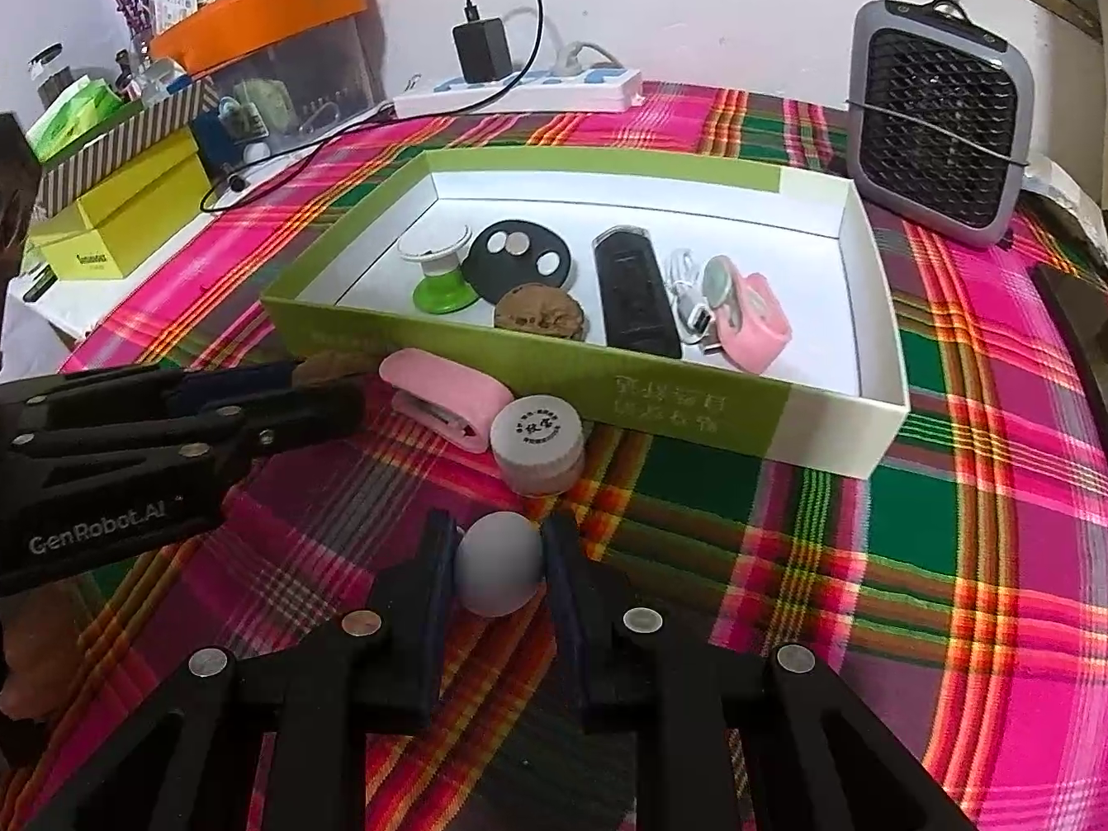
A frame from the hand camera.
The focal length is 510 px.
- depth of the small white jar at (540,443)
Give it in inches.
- Roughly 5.6 in from the viewpoint.
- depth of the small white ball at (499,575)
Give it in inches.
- Roughly 4.2 in from the viewpoint.
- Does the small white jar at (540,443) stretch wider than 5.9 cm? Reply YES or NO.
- NO
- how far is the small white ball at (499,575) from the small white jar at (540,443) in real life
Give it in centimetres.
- 4.6 cm
